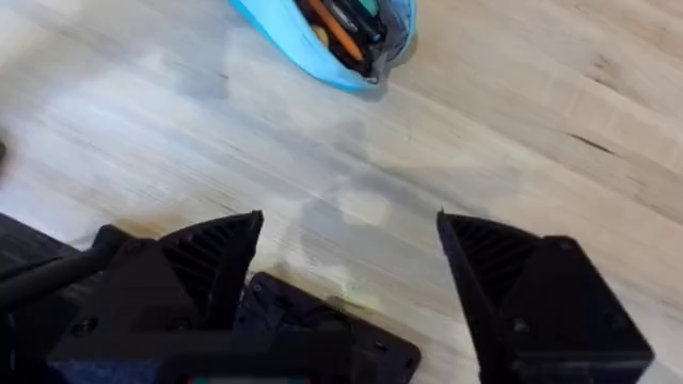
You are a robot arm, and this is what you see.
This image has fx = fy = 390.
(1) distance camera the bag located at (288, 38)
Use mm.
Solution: 354 mm.
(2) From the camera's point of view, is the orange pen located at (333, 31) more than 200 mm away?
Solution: Yes.
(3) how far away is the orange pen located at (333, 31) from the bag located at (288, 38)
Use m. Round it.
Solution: 0.04 m.
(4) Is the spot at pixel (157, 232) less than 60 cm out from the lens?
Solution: Yes.
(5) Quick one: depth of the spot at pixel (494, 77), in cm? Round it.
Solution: 40 cm.
